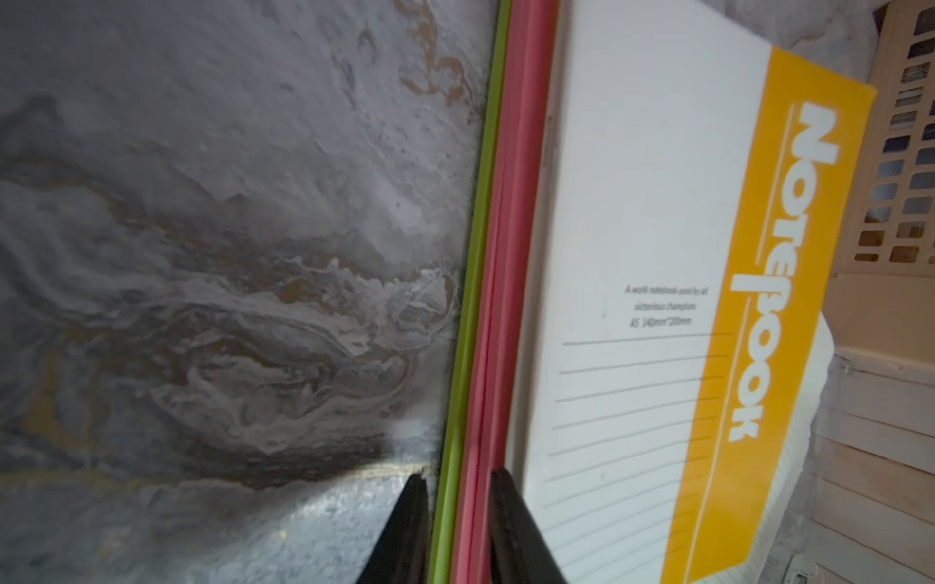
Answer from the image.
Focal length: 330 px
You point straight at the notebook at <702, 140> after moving 8 centimeters to the right and 8 centimeters up.
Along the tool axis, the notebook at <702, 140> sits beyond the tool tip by 5 centimeters.
